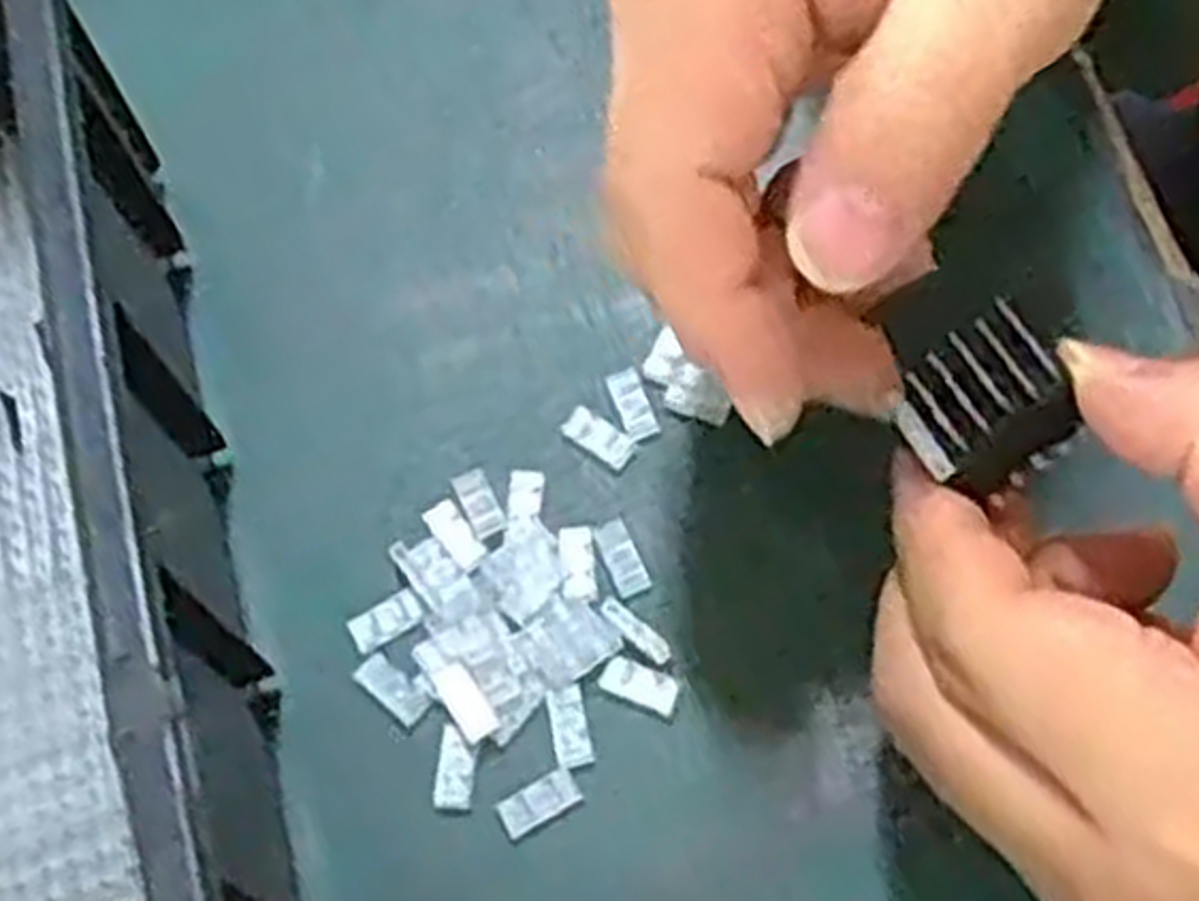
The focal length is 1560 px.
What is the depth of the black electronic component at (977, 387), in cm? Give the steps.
Opposite edges: (909, 450), (1056, 348)
Actual size: about 3.0 cm
Apparent size = sqrt((1056 - 909)^2 + (450 - 348)^2) = 179 px
Depth = focal length * actual size / apparent size = 1560 * 3.0 / 179 = 26.1 cm
